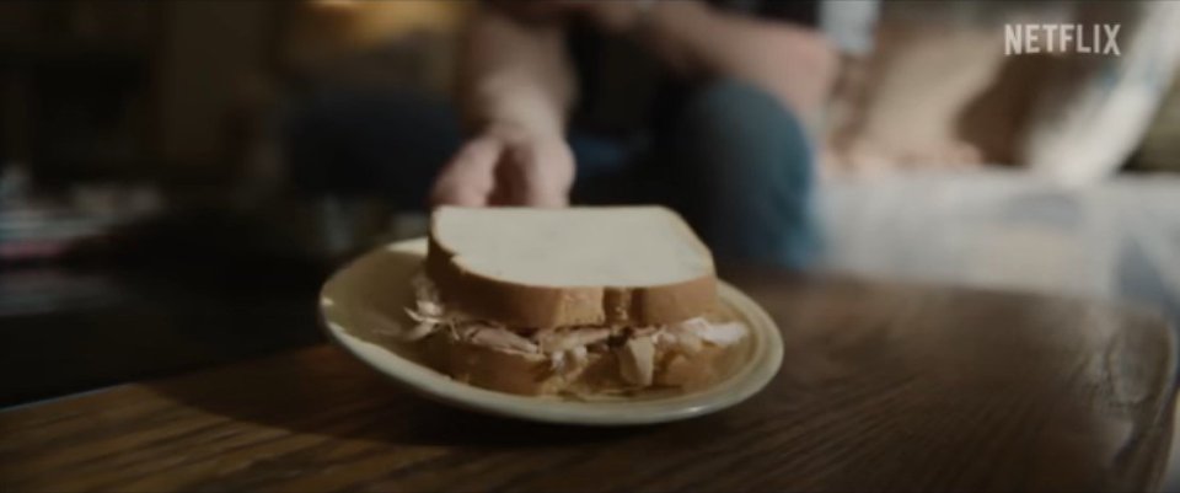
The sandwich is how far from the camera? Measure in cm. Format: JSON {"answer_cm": 66.1}
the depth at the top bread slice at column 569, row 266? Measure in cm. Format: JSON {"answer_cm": 69.7}
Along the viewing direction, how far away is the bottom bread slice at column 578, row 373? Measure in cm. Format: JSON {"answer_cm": 65.7}
